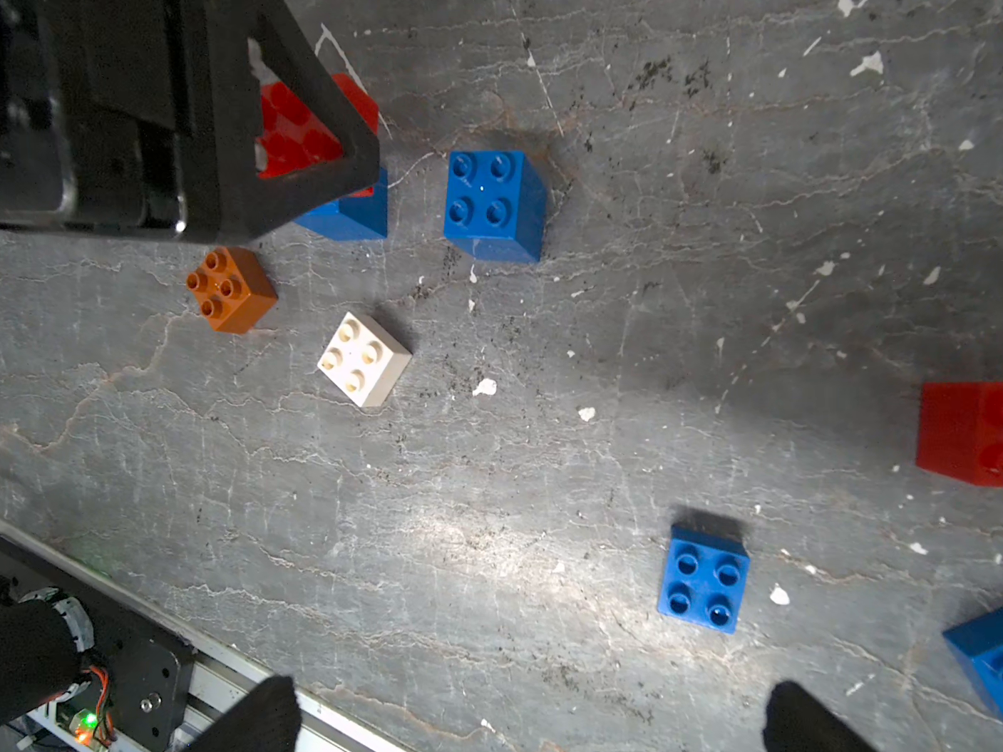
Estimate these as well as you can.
> Would sliding the white square brick at pixel x=365, y=358 leftward in the image start closing the horizontal gap to the square blue brick at pixel x=707, y=562?
no
> In photo terms, if a rope tied to the square blue brick at pixel x=707, y=562 is pulled rightwards, does the square blue brick at pixel x=707, y=562 move away from the centre or toward the centre?
away from the centre
